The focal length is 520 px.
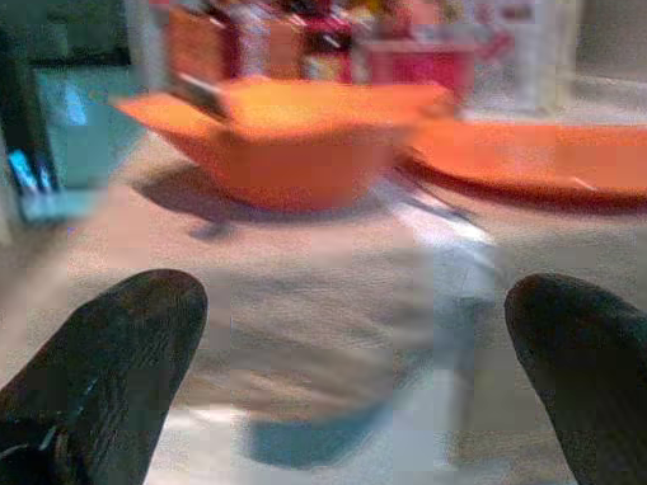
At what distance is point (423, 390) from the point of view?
31.8 centimetres

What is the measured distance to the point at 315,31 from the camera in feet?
1.92

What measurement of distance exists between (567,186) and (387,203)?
0.10 meters

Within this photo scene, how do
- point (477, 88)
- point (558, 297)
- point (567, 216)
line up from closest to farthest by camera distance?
1. point (558, 297)
2. point (567, 216)
3. point (477, 88)

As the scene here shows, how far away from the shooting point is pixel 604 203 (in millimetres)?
293

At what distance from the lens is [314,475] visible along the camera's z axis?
1.089 feet

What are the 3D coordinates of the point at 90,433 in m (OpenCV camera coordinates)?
(-0.028, 0.023, 0.060)

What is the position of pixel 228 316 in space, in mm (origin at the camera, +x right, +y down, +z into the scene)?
(-45, 35, 241)

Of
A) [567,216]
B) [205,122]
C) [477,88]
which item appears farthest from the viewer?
[477,88]

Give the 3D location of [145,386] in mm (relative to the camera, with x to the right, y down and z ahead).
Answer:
(-27, 22, 76)

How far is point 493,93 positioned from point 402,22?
16.4 cm

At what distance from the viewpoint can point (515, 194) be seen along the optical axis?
12.16 inches

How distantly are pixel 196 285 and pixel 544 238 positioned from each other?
21.9 cm

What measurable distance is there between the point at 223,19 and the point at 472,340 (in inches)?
18.90

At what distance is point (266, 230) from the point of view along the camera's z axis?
26.6 centimetres

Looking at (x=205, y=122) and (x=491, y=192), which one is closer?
(x=205, y=122)

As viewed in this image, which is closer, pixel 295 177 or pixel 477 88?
pixel 295 177

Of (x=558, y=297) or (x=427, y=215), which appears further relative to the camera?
(x=427, y=215)

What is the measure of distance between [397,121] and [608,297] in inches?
7.21

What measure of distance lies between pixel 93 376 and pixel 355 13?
63.9 cm

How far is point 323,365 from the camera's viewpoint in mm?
259

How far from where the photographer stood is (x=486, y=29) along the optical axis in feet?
1.98

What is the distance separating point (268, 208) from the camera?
29.5cm
